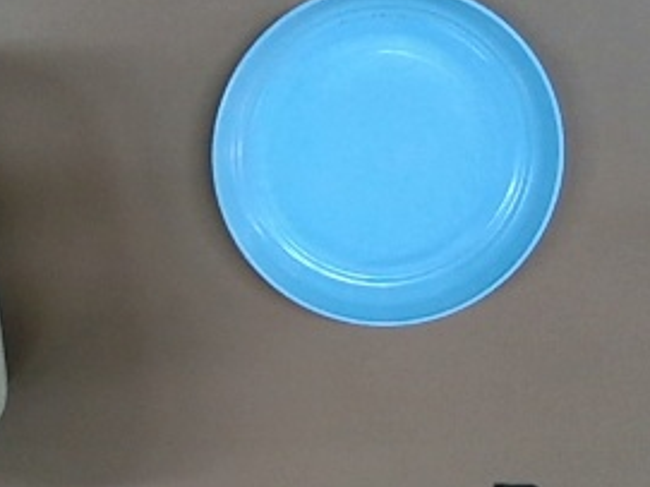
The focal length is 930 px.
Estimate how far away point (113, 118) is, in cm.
54.7
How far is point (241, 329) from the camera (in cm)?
57.0
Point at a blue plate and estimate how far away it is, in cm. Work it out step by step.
Pixel: (387, 157)
Endpoints: (212, 153), (562, 153)
Apparent span = 562 - 212 = 350 px
Real span ≈ 20.0 cm
Distance from the camera = focal length · real span / apparent span = 930 · 20.0 / 350 = 53.1 cm
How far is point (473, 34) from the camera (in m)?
0.524
